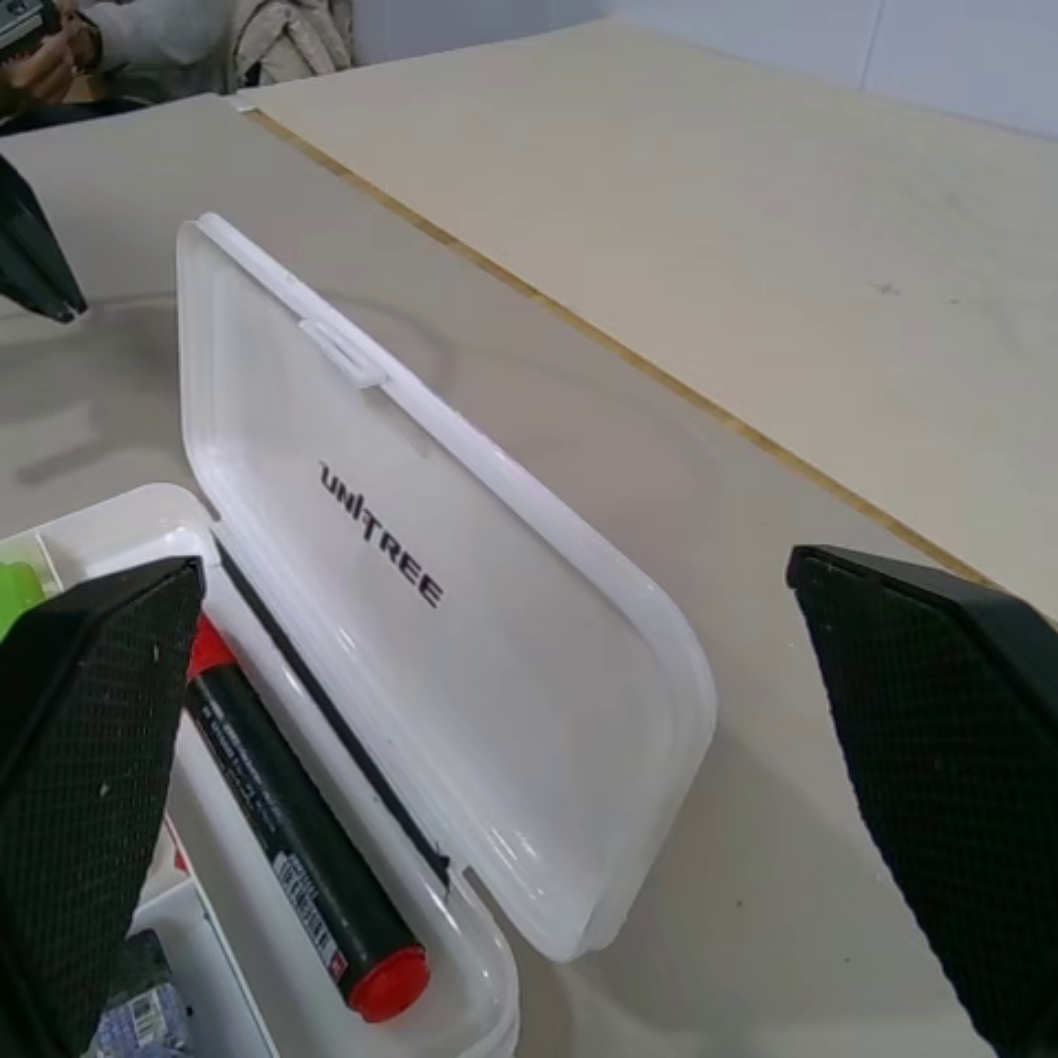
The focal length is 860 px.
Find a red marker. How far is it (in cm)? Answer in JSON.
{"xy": [369, 953], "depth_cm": 17.0}
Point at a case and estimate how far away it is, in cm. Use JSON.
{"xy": [512, 737], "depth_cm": 17.7}
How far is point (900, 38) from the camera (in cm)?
64.4
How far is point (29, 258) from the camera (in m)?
0.261
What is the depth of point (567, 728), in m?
0.158
